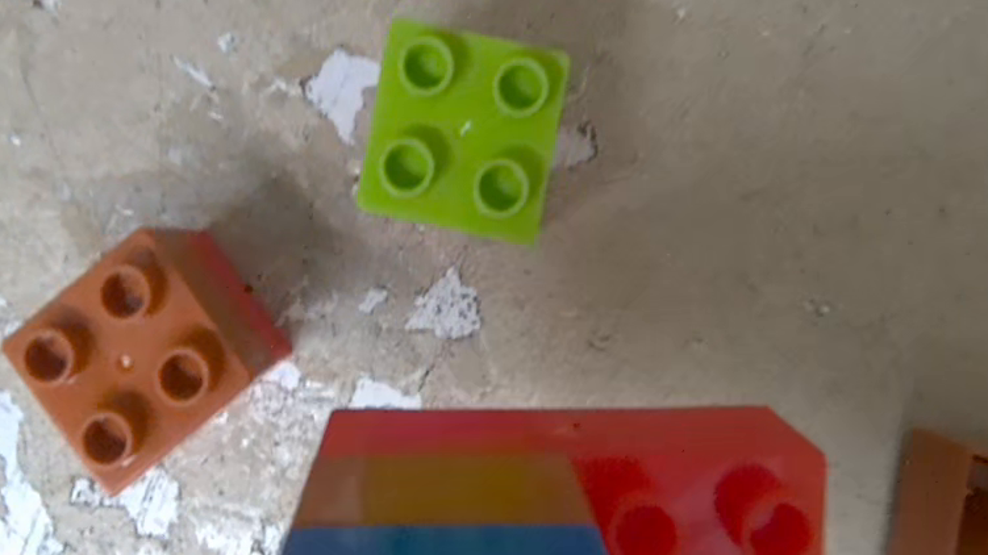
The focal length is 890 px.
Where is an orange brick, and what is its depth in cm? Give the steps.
Location: (154, 341)
Endpoints: (86, 275), (203, 421)
Size in the image = sqrt((203 - 86)^2 + (421 - 275)^2) = 187 px
Physical size: about 3.0 cm
Depth = focal length * physical size / size in the image = 890 * 3.0 / 187 = 14.3 cm
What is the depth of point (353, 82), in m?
0.191
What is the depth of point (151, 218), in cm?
19.0
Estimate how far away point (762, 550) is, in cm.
11.1
